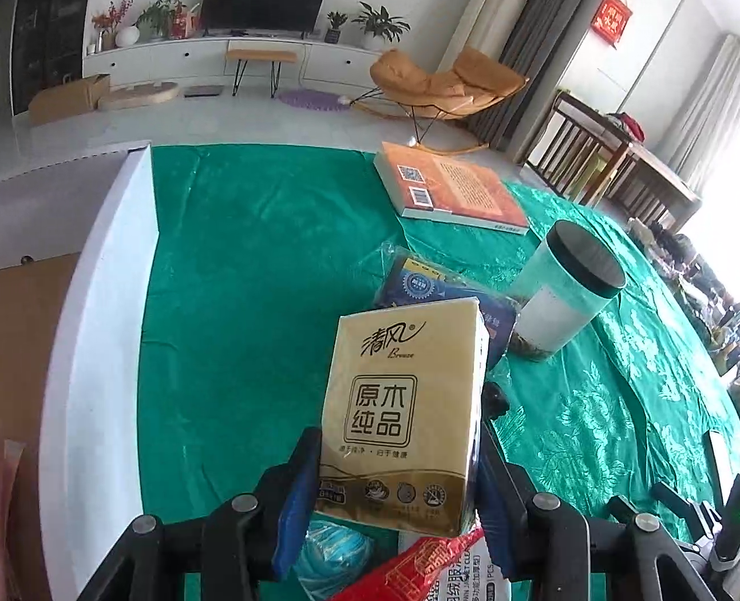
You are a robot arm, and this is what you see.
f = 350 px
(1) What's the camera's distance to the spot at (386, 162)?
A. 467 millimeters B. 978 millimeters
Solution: A
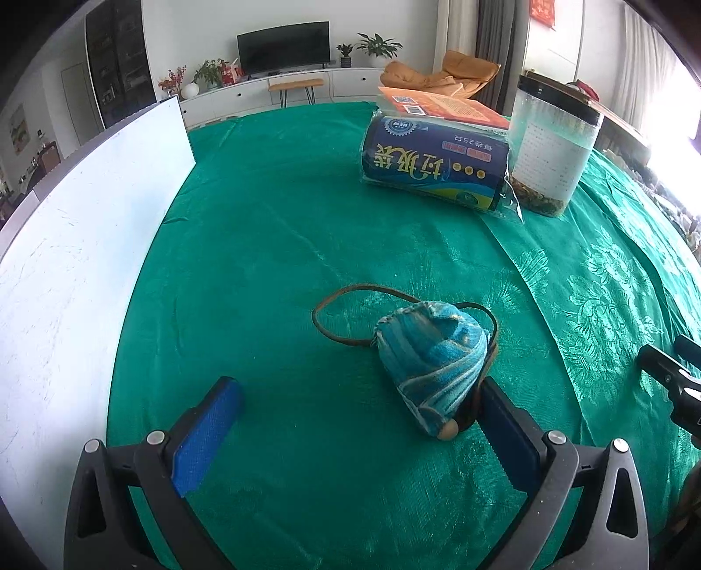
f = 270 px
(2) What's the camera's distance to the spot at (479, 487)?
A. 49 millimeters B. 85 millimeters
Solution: B
